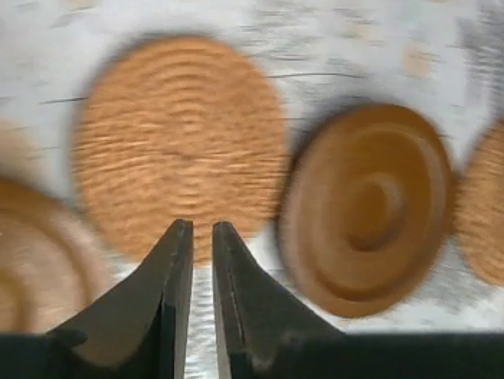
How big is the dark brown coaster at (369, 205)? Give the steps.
True span ≈ 10.5 cm
Edge pixels: (326, 309), (409, 109)
Apparent span = √((409 − 326)² + (309 − 109)²) = 217 px
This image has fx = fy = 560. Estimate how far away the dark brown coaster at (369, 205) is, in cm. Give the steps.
Distance from the camera = focal length × true span / apparent span = 560 × 10.5 / 217 = 27.1 cm
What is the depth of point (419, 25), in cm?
28.3
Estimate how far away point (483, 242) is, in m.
0.32
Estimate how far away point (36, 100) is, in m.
0.21
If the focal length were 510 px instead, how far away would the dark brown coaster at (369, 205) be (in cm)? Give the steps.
Distance from the camera = focal length × true span / apparent span = 510 × 10.5 / 217 = 24.7 cm
